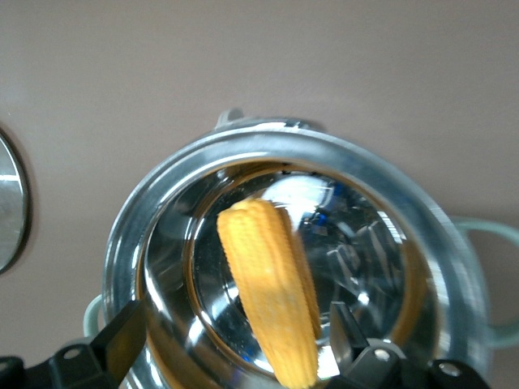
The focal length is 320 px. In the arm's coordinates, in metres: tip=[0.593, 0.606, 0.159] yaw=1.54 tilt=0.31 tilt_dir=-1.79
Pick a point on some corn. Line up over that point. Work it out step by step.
Corn: pixel (268, 292)
Where the gripper would land: (260, 286)
Error right in the picture ≈ 0.005 m
Error up in the picture ≈ -0.003 m
Picture right, in the arm's axes = (cos(yaw), sin(yaw)) = (cos(1.54), sin(1.54)) = (0.031, 1.000)
Picture up, in the arm's axes = (-sin(yaw), cos(yaw)) = (-1.000, 0.031)
Move = error right × picture right + error up × picture up = 0.005 × (0.031, 1.000) + (-0.003) × (-1.000, 0.031) = (0.003, 0.005) m
Target = tip + move = (0.593, 0.606) + (0.003, 0.005) = (0.596, 0.611) m
Distance to move = √(0.003² + 0.005²) = 0.006 m
Already lined up (within 0.02 m)? 0.006 < 0.02, so yes
